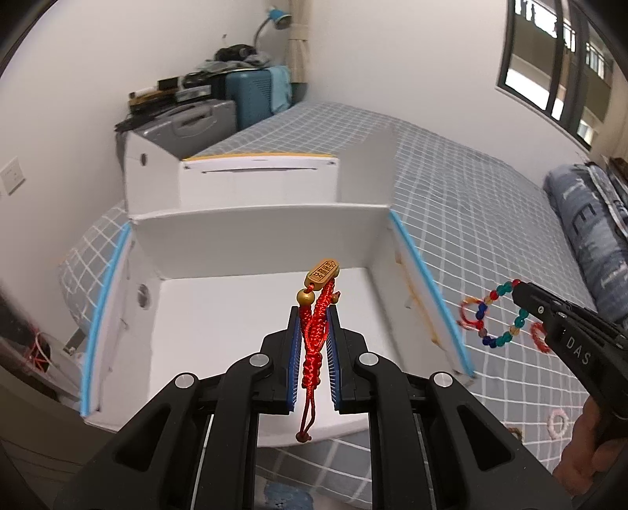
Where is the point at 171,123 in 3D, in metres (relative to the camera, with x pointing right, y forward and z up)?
(-0.450, 0.586, 0.428)

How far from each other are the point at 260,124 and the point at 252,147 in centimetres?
24.0

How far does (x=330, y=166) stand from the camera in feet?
1.641

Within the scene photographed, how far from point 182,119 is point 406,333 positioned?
85.7 cm

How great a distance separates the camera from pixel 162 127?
56.1cm

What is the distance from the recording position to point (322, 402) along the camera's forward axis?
23.9cm

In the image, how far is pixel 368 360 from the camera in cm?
7.4

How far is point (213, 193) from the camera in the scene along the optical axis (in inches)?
17.90

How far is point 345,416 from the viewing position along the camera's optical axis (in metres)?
0.230

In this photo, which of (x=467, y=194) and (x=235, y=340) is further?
(x=467, y=194)

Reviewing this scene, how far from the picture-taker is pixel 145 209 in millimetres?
269

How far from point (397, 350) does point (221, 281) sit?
265 millimetres

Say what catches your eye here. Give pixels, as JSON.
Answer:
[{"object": "multicoloured bead bracelet", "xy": [497, 314]}, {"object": "blue bedding roll", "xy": [585, 232]}, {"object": "red cord bracelet", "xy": [316, 334]}]

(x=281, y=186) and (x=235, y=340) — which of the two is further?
(x=281, y=186)

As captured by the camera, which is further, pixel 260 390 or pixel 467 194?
pixel 467 194

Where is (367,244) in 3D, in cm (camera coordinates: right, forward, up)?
(7.9, 34.2, 1.9)

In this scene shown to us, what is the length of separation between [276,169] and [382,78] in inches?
36.93

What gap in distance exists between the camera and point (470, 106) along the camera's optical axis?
80.9 cm
